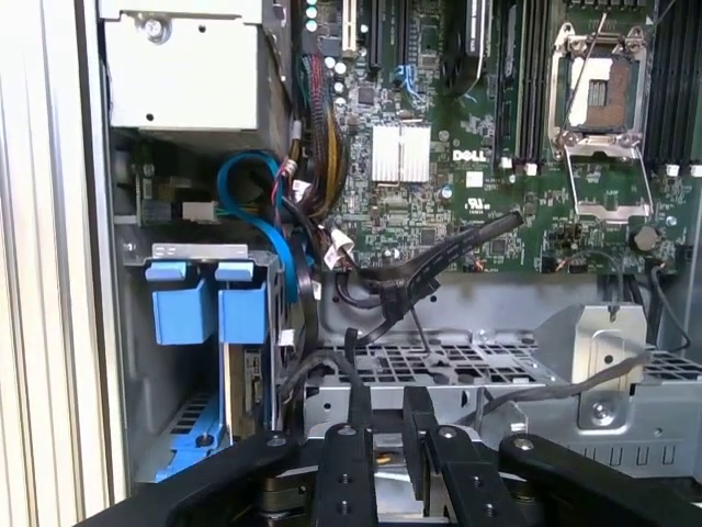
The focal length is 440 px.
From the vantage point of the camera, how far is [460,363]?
318 mm

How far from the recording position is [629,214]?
1.042 feet

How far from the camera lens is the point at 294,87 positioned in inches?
12.42

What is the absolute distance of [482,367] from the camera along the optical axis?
1.021ft

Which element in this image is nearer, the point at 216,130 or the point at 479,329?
the point at 216,130

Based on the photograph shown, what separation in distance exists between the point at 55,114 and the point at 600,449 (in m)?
0.467

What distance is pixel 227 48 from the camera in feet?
0.593

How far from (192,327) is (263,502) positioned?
4.76 inches

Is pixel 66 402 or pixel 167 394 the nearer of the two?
pixel 167 394

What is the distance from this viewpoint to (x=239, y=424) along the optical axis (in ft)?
0.719

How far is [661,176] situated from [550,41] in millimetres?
137

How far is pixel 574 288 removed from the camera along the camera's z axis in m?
0.370

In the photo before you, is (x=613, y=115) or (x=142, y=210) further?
(x=613, y=115)

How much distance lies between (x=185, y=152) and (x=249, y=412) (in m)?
0.144

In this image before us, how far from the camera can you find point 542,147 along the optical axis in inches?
13.08

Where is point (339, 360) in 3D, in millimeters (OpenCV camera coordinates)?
(-9, 64, 303)

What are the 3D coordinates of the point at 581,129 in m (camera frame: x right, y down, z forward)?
(0.180, -0.109, 0.336)
